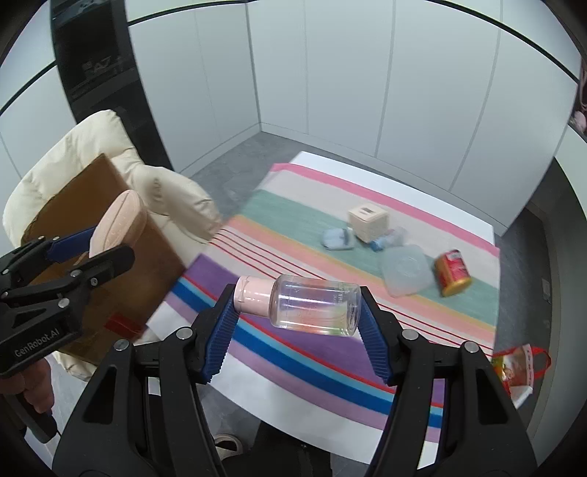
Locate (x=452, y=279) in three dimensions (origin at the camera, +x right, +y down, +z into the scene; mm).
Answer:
(246, 75, 285)

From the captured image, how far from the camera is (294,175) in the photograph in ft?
1.681

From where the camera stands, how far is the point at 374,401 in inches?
8.91

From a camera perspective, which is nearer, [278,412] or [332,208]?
[278,412]

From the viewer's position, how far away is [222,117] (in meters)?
1.258

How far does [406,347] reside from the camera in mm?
66

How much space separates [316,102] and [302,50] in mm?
333

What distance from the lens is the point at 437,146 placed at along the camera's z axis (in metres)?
0.892

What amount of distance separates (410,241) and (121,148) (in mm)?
763

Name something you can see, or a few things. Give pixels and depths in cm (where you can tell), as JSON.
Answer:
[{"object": "striped cloth", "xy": [293, 352], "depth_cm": 28.1}, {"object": "clear bottle", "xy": [312, 304]}]

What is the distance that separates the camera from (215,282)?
35.1 centimetres

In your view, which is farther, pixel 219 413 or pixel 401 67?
pixel 401 67

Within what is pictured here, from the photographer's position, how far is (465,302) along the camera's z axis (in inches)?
11.73

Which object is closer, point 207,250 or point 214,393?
point 207,250

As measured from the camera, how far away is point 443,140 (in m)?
0.849

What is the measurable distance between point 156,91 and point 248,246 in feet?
3.391

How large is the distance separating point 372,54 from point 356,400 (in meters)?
1.213

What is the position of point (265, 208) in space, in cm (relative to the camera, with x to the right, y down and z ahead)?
(-5.8, -4.6, 45.2)
